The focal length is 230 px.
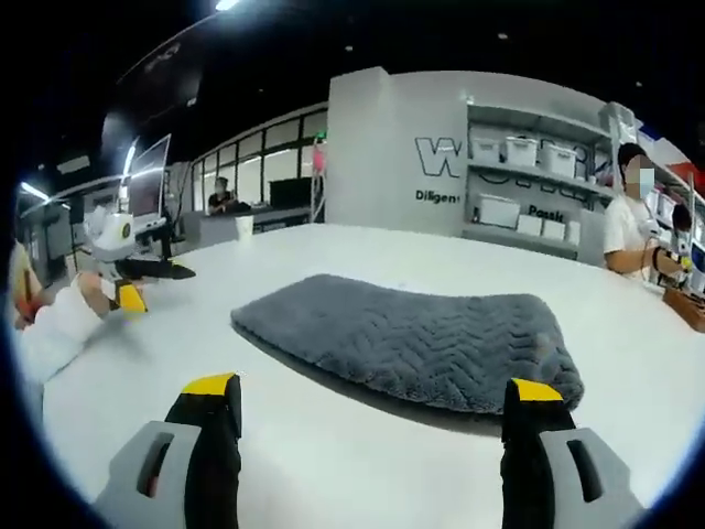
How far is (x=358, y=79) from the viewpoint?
7.059 feet

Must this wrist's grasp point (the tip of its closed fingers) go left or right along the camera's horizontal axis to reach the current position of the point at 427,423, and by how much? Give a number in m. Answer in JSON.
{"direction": "right", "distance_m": 0.035}

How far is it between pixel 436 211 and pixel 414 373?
254.4 centimetres

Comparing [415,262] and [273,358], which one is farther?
[415,262]

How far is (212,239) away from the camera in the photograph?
239.9cm

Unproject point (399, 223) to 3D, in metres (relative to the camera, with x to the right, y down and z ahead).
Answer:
(0.396, -0.612, 2.685)

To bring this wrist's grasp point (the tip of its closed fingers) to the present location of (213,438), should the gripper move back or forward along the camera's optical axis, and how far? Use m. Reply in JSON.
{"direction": "back", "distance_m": 0.068}

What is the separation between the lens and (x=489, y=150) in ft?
5.340

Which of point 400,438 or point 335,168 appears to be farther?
point 335,168

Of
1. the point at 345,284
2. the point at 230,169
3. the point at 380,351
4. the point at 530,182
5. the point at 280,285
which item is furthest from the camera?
the point at 230,169

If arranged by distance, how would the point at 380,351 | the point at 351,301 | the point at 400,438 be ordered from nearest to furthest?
the point at 400,438
the point at 380,351
the point at 351,301

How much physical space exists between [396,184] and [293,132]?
2.406m

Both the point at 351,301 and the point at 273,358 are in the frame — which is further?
the point at 351,301

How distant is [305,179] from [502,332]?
12.296 ft

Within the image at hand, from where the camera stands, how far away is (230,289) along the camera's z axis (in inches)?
14.35

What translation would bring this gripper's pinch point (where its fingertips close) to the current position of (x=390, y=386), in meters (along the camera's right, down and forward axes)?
(0.007, 0.028, 0.033)

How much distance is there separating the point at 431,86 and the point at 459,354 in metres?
2.972

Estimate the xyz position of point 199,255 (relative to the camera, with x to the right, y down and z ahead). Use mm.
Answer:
(-517, -63, 592)

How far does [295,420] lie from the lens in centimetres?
14.5

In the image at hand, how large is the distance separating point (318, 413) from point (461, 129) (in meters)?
2.758

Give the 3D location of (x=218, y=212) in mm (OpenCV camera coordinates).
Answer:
(-1870, -801, 2462)

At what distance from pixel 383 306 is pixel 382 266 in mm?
252

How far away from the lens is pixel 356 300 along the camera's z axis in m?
0.283

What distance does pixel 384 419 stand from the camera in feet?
0.496

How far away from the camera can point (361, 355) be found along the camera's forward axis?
0.193 metres

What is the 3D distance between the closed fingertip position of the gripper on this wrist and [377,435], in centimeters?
5.9

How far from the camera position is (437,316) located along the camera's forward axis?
24.1cm
